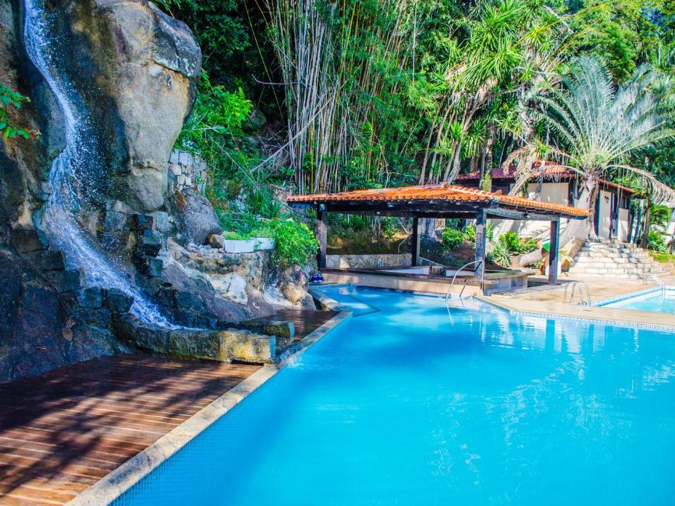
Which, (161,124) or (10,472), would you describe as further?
(161,124)

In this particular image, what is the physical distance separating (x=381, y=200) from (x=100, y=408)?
8.61m

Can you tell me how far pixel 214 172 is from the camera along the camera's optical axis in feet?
37.4

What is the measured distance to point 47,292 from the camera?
193 inches

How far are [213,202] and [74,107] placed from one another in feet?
11.1

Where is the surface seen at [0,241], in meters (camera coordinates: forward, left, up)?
(4.66, 3.18, 0.11)

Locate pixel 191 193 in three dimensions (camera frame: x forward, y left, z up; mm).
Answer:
(8912, 2634, 1075)

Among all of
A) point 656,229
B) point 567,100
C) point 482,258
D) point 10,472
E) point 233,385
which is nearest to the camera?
point 10,472

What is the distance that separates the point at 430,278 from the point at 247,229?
5233mm

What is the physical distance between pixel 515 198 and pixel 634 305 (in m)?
4.59

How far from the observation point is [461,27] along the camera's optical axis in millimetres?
17121

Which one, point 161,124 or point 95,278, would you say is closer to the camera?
point 95,278

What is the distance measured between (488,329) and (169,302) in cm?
515

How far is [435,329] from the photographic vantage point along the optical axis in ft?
27.5

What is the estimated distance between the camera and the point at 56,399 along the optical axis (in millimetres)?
3863

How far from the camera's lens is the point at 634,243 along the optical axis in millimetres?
23578

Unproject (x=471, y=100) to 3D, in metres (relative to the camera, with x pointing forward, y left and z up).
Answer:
(17.22, -4.64, 5.27)

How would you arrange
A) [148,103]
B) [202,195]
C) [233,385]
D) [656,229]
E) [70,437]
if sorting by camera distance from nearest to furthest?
[70,437] < [233,385] < [148,103] < [202,195] < [656,229]

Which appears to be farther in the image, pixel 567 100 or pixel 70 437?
pixel 567 100

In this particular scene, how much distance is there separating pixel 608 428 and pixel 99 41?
8.11m

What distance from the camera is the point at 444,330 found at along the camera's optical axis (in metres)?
8.28

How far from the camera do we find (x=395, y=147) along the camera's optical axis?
1671 cm

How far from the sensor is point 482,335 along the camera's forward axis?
796cm
